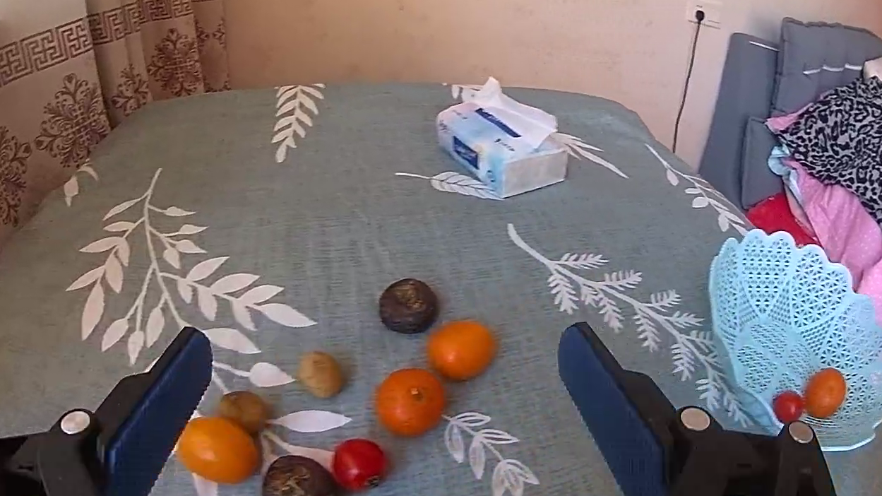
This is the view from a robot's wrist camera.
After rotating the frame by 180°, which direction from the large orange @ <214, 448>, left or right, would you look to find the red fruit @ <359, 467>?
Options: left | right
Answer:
left
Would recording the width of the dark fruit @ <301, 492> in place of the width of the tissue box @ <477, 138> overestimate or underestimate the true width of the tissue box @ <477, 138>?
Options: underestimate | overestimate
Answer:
underestimate
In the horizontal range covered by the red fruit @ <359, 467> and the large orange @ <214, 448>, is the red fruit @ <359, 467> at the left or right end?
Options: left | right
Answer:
right
